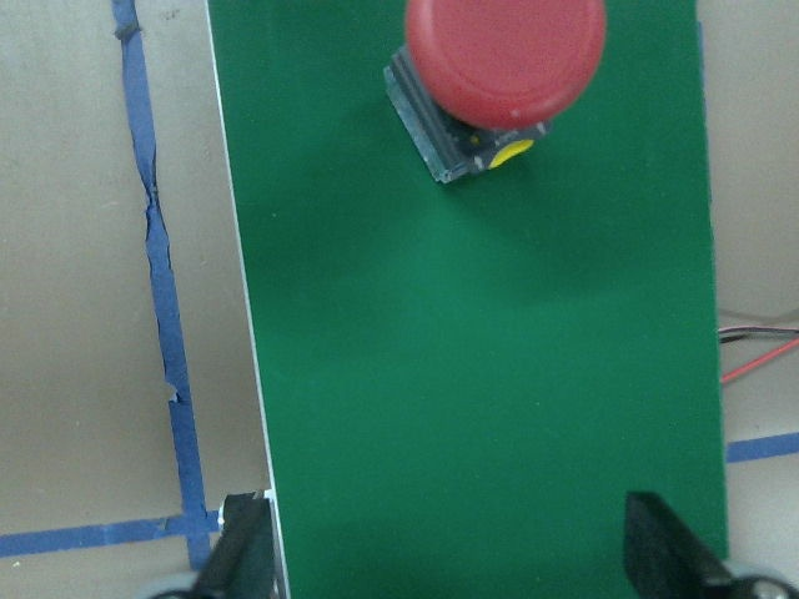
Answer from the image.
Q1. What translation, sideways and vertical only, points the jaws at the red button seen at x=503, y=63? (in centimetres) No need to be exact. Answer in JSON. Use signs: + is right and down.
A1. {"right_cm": 1, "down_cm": -11}

